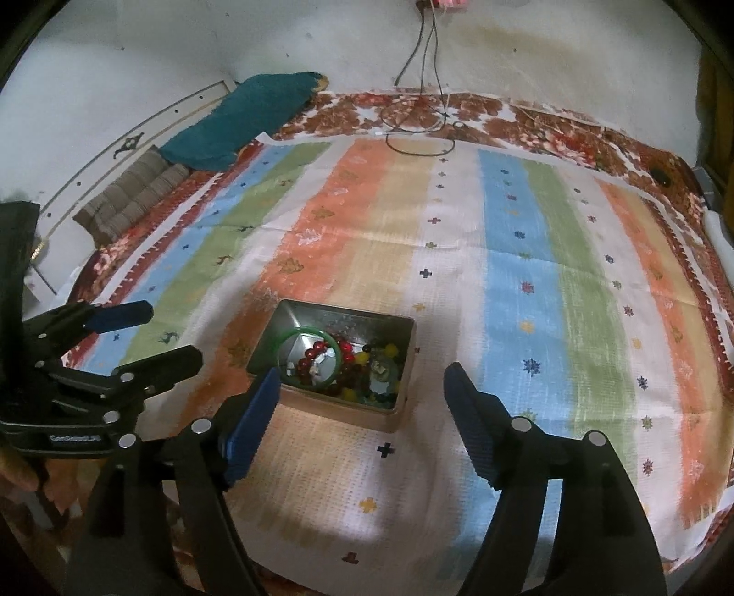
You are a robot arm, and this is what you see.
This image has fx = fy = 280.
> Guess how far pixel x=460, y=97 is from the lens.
0.743 metres
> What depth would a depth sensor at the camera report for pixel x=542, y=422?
0.228 metres
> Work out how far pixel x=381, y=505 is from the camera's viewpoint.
0.199 metres
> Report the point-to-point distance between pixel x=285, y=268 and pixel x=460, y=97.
0.855 metres
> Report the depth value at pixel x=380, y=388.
0.277 metres
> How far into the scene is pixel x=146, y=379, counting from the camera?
0.097 metres
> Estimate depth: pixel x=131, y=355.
0.320 metres
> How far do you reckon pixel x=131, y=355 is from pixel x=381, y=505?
0.408 metres
